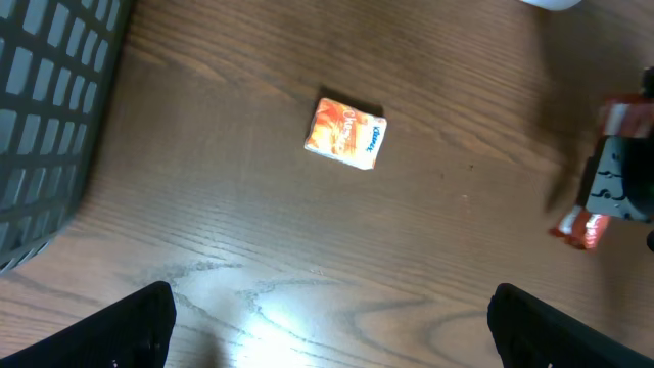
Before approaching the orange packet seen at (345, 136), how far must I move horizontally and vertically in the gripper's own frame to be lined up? Right 0.6 inches, down 1.2 inches.
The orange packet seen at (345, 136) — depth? ~13.1 inches.
